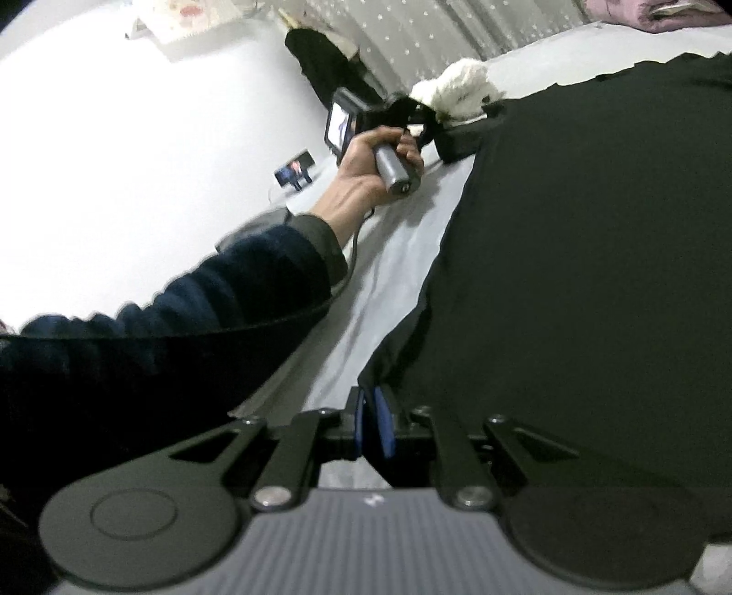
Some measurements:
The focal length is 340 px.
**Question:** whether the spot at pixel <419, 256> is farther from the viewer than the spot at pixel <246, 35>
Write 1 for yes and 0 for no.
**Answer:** 0

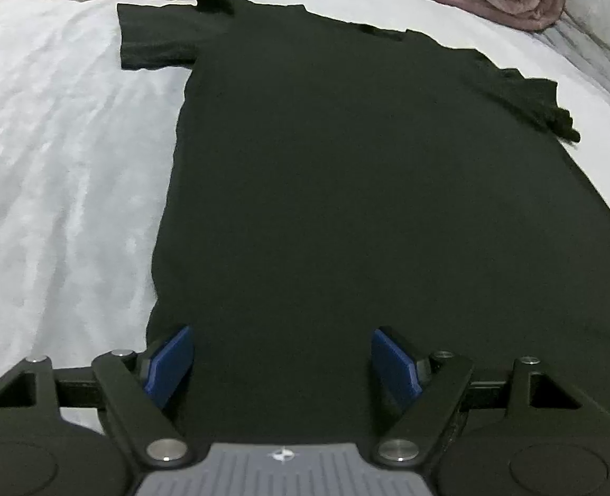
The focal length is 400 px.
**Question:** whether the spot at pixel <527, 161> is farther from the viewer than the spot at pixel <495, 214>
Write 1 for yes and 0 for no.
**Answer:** 1

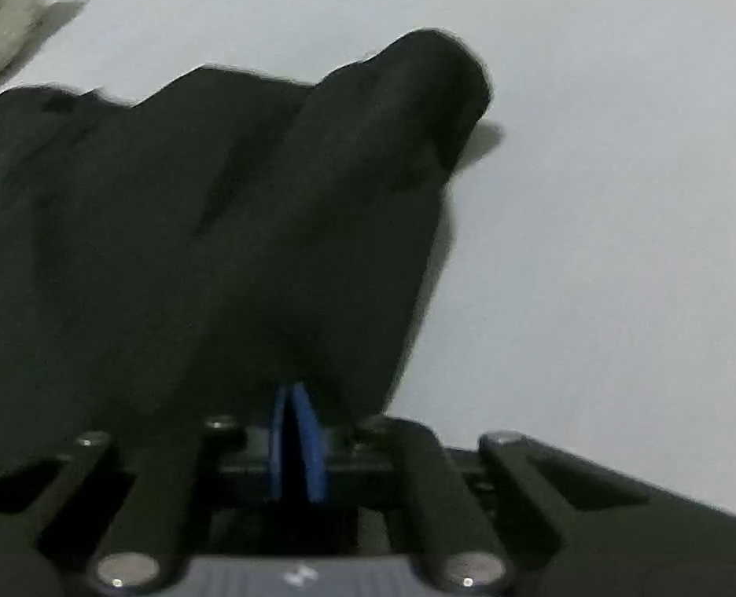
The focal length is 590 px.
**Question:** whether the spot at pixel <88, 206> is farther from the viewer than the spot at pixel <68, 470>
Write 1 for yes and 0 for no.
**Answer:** 1

